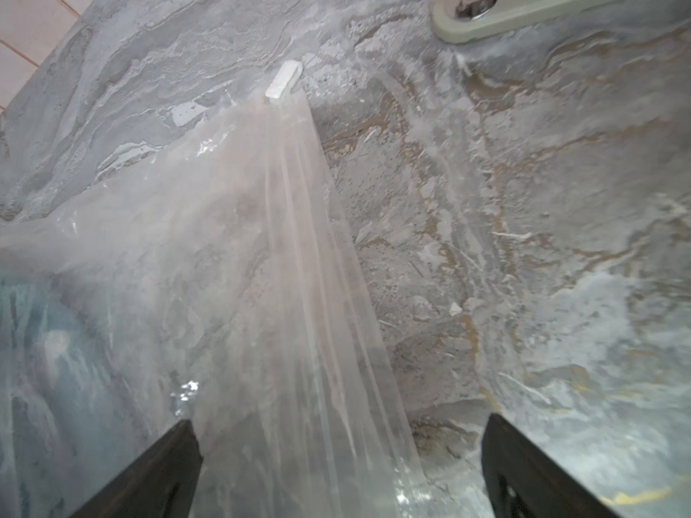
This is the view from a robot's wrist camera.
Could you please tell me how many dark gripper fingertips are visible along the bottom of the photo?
Two dark gripper fingertips are visible along the bottom of the photo.
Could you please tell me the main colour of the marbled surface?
The marbled surface is mainly grey.
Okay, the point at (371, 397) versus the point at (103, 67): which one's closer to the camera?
Closer: the point at (371, 397)
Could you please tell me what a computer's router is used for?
A router passes data between networks, such as a home network and the internet.
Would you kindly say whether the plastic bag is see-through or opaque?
The plastic bag is see-through.
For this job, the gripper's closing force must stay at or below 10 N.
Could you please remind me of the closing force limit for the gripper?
The gripper's closing force limit is 10 N.
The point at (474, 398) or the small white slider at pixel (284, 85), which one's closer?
It's the point at (474, 398).
